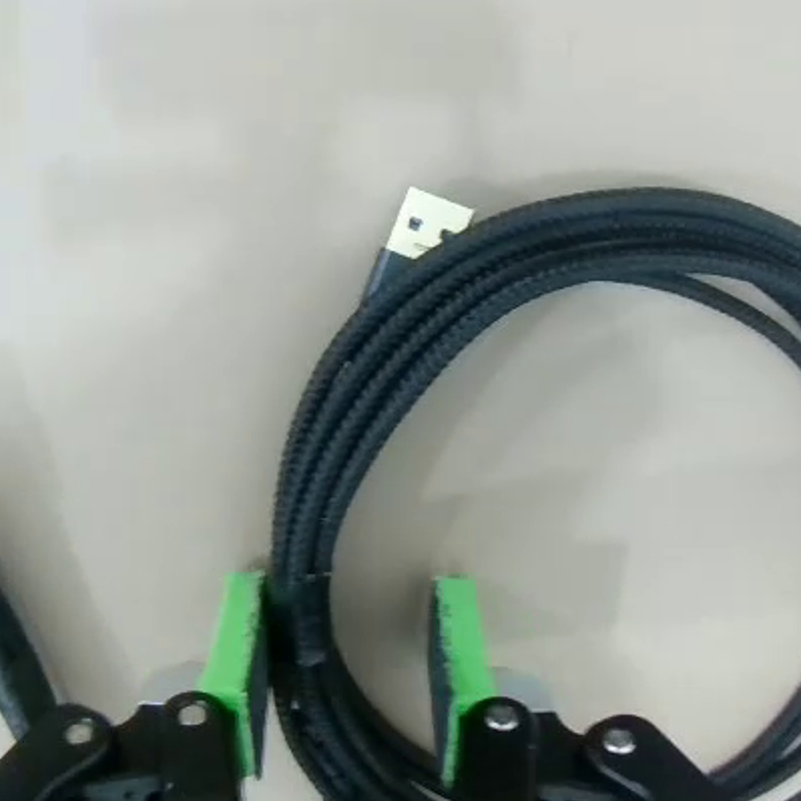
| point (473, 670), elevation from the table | 0.04 metres |
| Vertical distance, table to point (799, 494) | 0.00 metres |
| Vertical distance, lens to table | 0.14 metres |
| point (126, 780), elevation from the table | 0.07 metres |
